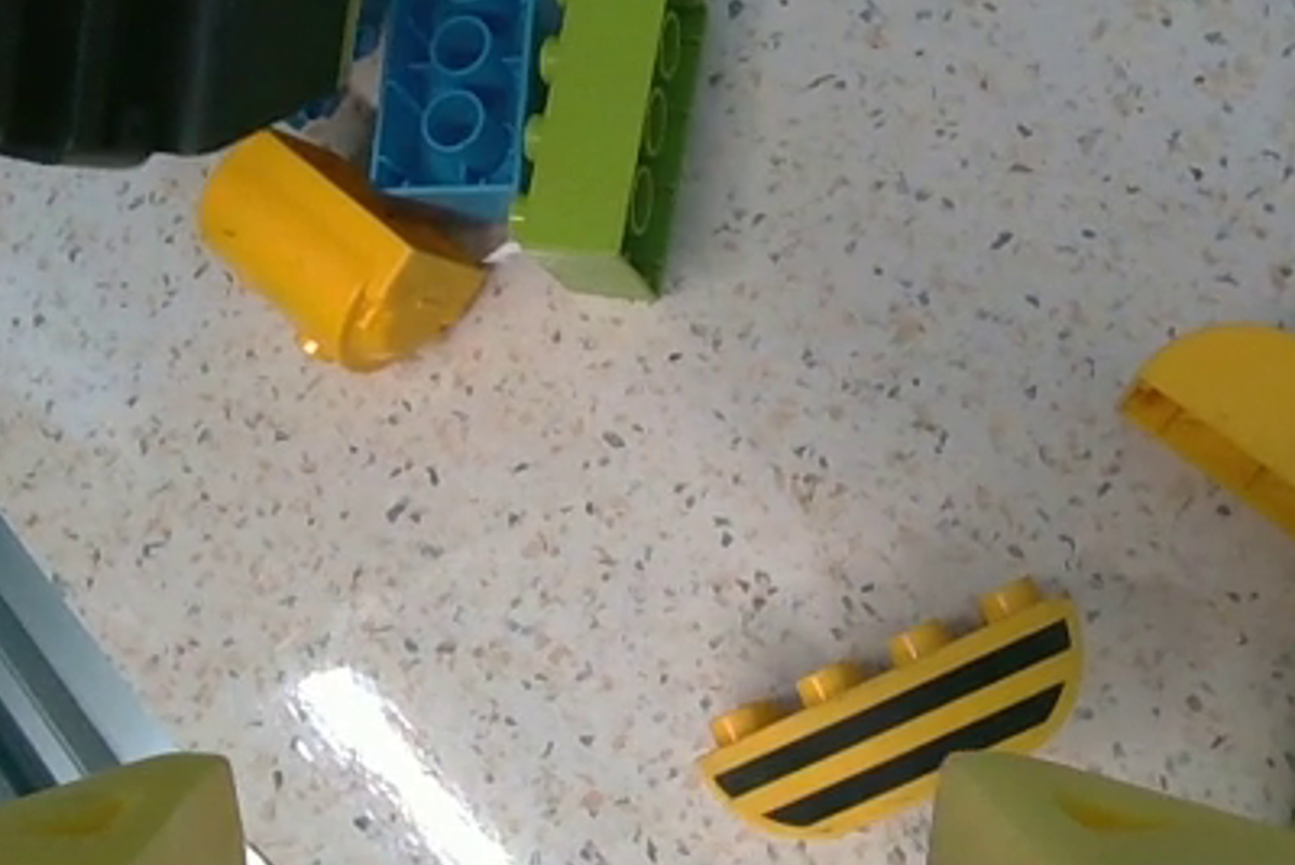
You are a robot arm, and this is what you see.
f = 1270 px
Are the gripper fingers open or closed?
Open, spread apart
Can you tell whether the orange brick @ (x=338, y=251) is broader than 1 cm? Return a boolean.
true
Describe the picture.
Blue, green and yellow toy bricks, one with black stripes, lie on a pale speckled surface, with two yellowish gripper fingers at the bottom edge and a dark object at the top left.
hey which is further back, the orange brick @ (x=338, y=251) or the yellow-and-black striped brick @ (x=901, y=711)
the orange brick
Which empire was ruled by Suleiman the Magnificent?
The Ottoman Empire
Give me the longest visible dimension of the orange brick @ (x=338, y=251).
5.5 cm
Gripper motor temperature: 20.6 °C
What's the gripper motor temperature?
The gripper motor temperature is 20.6 °C.
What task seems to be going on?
A gripper seems to be getting ready to pick up toy building bricks from a speckled surface.
